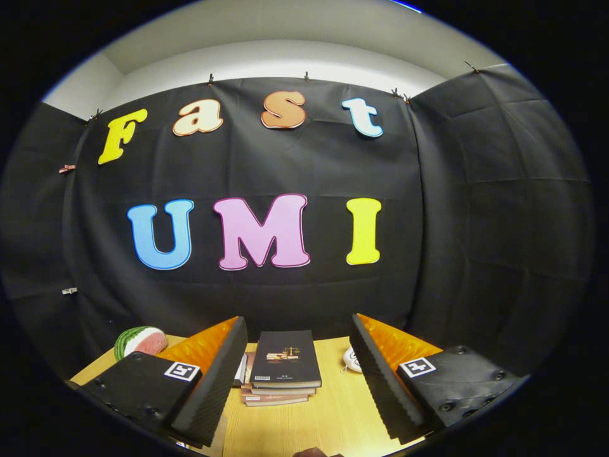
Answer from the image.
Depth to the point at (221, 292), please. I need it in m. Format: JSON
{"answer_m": 0.778}

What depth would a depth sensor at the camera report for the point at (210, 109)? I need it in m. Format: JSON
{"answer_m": 0.728}

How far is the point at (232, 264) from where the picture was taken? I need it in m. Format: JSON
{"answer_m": 0.787}

